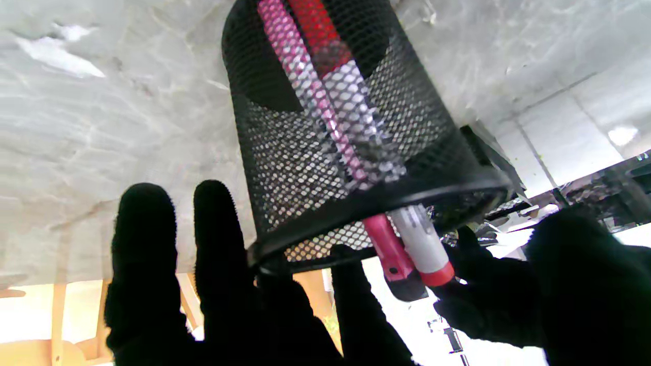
[INFO] farther one between point (189, 176) and point (393, 56): point (189, 176)
[INFO] point-to-point distance point (573, 51)–point (41, 341): 56.5 cm
[INFO] point (183, 136) vs point (636, 215) nearer camera: point (183, 136)
